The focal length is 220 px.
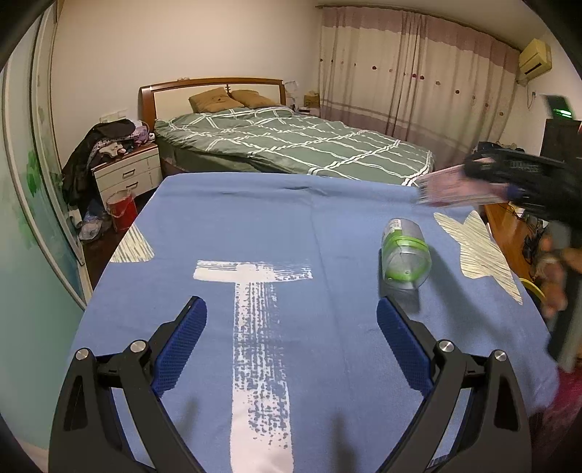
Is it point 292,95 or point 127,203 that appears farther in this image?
point 292,95

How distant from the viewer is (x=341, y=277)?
222 millimetres

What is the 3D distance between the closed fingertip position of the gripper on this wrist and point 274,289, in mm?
77

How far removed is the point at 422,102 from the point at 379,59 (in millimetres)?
838

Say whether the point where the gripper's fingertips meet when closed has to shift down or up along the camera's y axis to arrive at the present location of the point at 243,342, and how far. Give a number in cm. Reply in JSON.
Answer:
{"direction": "down", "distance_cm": 4.6}

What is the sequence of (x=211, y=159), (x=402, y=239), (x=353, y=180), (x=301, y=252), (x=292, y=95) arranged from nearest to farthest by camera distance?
(x=402, y=239), (x=301, y=252), (x=353, y=180), (x=211, y=159), (x=292, y=95)

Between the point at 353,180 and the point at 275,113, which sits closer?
the point at 353,180

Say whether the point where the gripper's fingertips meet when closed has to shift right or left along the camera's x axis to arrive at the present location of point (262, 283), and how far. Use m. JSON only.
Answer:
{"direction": "left", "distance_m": 0.025}

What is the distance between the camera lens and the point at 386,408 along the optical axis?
0.119 metres

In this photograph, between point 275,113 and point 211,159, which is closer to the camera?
point 211,159

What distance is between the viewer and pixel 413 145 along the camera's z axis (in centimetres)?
180.7

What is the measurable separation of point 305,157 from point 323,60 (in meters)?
2.756

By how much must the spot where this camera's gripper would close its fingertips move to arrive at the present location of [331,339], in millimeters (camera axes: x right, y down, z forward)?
(34, 46, 37)

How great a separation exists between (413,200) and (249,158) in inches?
32.87

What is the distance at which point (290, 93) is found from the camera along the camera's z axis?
107.40 inches

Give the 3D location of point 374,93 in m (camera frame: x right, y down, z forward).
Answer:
(1.159, -1.976, 2.399)

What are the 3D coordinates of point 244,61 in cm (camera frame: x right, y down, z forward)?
(-51.7, -207.2, 195.3)

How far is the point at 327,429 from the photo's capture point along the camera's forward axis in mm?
109

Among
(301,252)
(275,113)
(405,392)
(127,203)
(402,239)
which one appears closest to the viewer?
(405,392)

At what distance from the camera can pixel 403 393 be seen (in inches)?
4.97

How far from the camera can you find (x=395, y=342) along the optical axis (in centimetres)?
8.4

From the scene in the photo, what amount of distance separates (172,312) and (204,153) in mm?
1214

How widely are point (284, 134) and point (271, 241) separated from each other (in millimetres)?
1399

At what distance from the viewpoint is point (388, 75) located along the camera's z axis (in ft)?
7.046

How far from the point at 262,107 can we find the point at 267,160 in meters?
1.598

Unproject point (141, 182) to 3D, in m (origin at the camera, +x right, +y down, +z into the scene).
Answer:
(-1.183, -0.456, 1.469)

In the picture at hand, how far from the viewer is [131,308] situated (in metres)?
0.164
